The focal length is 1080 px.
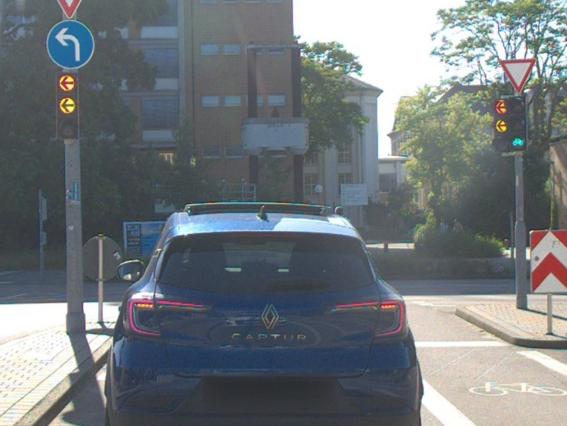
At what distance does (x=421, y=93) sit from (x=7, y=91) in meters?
37.7

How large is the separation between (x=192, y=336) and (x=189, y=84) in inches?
2934

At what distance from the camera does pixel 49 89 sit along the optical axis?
5194 centimetres

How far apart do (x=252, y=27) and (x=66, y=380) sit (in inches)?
2819

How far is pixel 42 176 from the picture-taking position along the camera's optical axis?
62.5 meters

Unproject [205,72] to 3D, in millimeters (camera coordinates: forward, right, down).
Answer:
(79452, -5711, -9776)

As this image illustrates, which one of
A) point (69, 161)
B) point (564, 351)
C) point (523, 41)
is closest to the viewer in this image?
point (564, 351)

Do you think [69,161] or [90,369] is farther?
[69,161]

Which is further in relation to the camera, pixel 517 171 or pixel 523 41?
pixel 523 41

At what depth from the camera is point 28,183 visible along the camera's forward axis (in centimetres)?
5625

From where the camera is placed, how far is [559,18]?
67.3m

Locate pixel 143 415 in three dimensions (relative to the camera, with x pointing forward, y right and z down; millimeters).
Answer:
(5701, -737, 1018)

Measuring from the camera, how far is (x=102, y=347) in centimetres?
1205

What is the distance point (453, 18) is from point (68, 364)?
204 ft

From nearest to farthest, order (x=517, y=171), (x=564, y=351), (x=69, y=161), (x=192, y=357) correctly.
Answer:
(x=192, y=357), (x=564, y=351), (x=517, y=171), (x=69, y=161)

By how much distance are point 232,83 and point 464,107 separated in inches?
683

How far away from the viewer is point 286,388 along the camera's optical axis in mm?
5756

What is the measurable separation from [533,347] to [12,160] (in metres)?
41.3

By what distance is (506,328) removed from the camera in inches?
560

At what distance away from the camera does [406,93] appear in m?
78.5

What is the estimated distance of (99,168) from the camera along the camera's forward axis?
53.0m

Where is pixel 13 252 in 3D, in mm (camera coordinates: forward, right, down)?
(56280, -14061, 1950)

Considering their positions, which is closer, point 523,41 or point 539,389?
point 539,389
